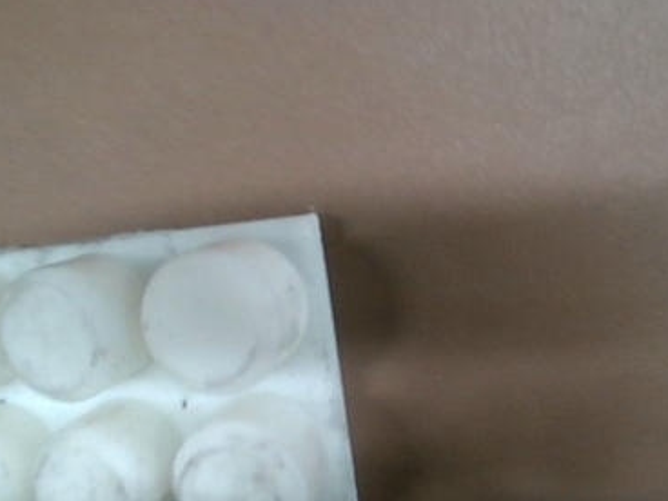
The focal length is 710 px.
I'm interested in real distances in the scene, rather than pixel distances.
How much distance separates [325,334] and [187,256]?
0.030m

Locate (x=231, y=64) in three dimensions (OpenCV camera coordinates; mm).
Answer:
(-21, -37, 143)

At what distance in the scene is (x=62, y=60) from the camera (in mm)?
152

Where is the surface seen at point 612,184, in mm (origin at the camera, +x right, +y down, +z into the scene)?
(51, -12, 129)

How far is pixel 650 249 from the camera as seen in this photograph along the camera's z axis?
12.8 cm

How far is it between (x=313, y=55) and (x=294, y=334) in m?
0.055

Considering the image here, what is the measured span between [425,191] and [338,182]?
0.057 ft

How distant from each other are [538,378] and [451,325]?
0.020m

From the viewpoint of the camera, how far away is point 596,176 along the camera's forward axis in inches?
5.08

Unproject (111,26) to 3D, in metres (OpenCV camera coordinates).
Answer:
(-0.046, -0.047, 0.149)

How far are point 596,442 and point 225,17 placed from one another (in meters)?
0.111

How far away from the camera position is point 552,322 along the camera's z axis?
134 millimetres

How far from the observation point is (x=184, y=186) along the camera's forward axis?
0.490 feet

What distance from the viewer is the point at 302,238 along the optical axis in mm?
136

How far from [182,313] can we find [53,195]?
5.8cm

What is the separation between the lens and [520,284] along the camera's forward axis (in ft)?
0.443

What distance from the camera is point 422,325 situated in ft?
0.462

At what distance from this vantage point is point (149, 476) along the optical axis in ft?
0.425

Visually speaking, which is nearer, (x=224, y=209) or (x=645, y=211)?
(x=645, y=211)
